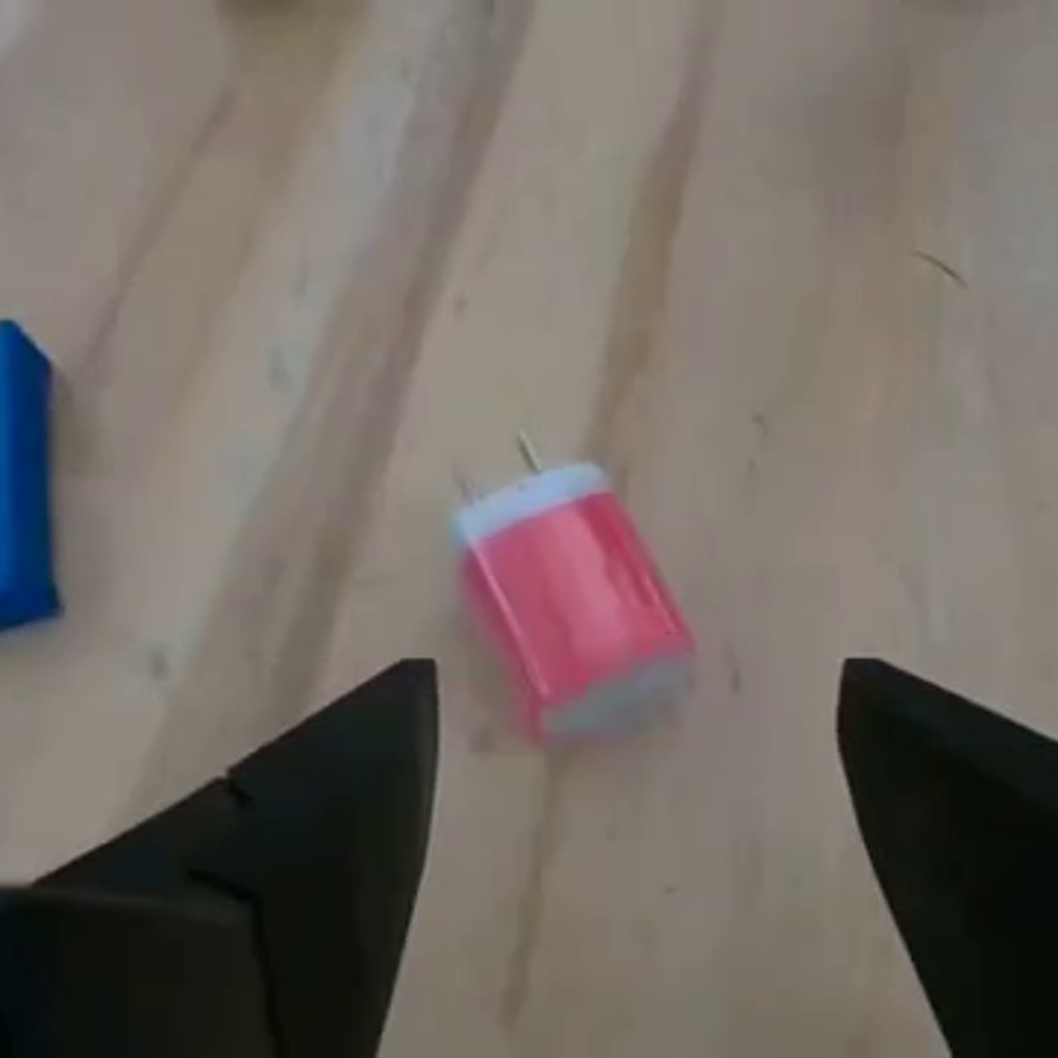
(1) The pink plug: how wide? Give it in cm. Return JSON.
Solution: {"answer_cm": 2.7}
(2) The pink plug: how long? Give it in cm. Return JSON.
Solution: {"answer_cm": 4.8}
